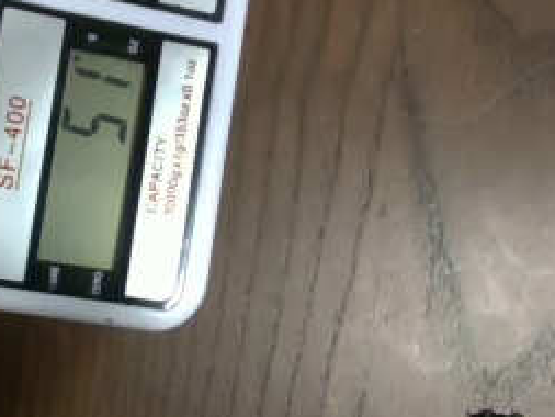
What's the camera's distance to the surface at (x=389, y=244)? Measure in inches. Leave out the unit.
8.3
Identify whichever of the surface at (x=84, y=40) and the surface at (x=235, y=145) lies farther from the camera.
surface at (x=235, y=145)
Report the depth value at the surface at (x=174, y=268). Measure in inches. Leave out the unit.
6.9
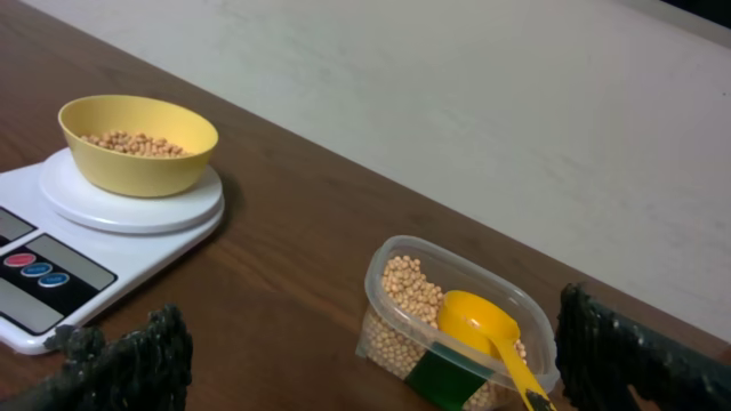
What's the camera's distance to the surface at (x=330, y=277)? Measure in inches. Leave out the unit.
14.5
Identify whichever of the surface at (x=460, y=376) and the surface at (x=185, y=65) lies farther from the camera.
surface at (x=185, y=65)
Report the depth value at the surface at (x=530, y=32). Measure in inches. Leave out the unit.
19.4
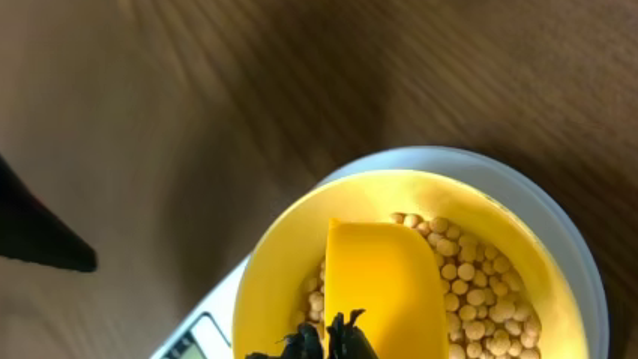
What's the camera's distance to the surface at (x=311, y=215)? Measure in inches. Leave out the unit.
7.3
Identify whichever of the surface at (x=488, y=221) and the surface at (x=225, y=32) lies farther from the camera.
surface at (x=225, y=32)
Report the depth value at the surface at (x=577, y=101). Measure in inches. Leave out the unit.
9.1
